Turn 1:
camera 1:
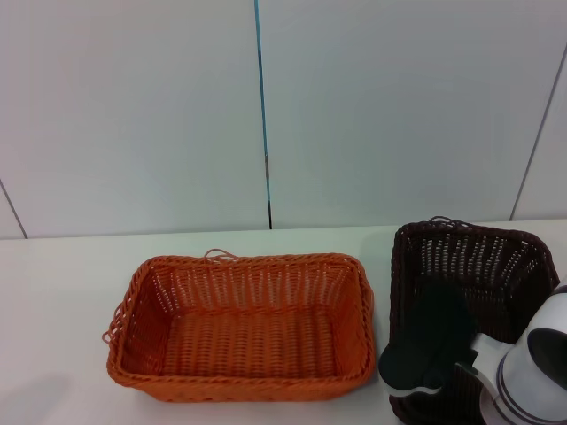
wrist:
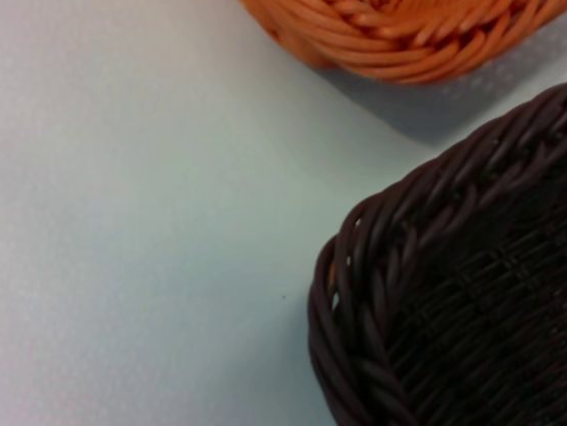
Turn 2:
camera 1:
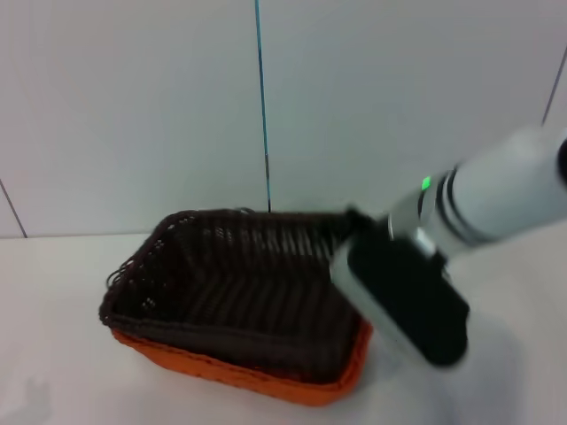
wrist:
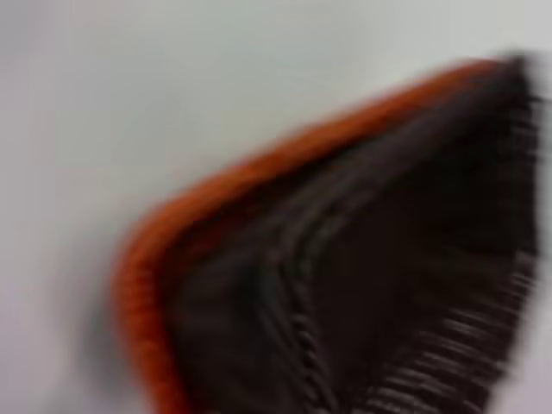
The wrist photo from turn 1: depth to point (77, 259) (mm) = 250
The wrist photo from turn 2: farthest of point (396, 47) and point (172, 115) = point (396, 47)
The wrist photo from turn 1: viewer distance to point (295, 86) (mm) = 265
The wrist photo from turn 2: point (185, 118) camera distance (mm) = 272
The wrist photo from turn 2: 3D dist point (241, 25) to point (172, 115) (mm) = 61
